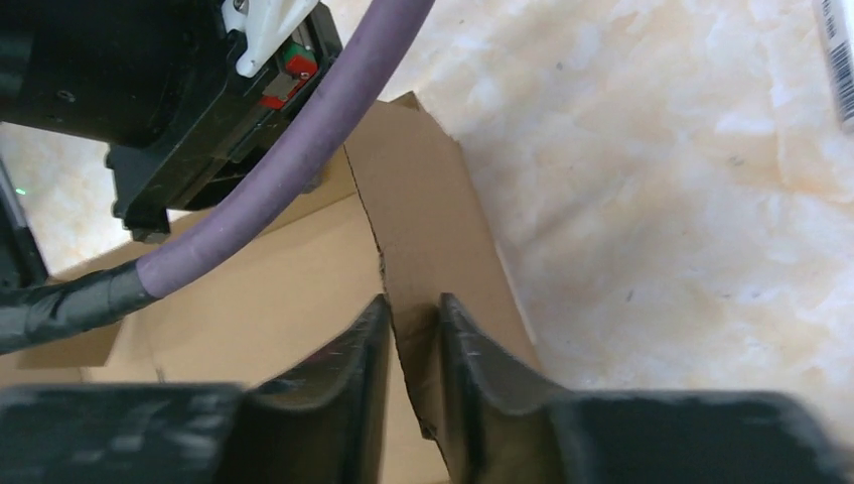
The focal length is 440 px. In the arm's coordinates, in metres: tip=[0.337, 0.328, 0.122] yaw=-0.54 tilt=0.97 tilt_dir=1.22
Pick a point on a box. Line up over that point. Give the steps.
Box: pixel (387, 234)
Where the gripper would land: (415, 304)
Gap right in the image ~ -0.004 m
Gap up in the image ~ 0.023 m
Image right, in the arm's axes = (cos(yaw), sin(yaw)) = (cos(-0.54), sin(-0.54)) = (0.858, -0.514)
Image up, in the arm's axes = (-sin(yaw), cos(yaw)) = (0.514, 0.858)
Move = gap right * image right + gap up * image up = -0.004 * (0.858, -0.514) + 0.023 * (0.514, 0.858) = (0.008, 0.022) m
New position = tip + move = (0.337, 0.328) + (0.008, 0.022) = (0.345, 0.350) m
Distance to move = sqrt(0.008**2 + 0.022**2) = 0.023 m
Lined up before the move (within 0.02 m)? 0.023 >= 0.02, so no
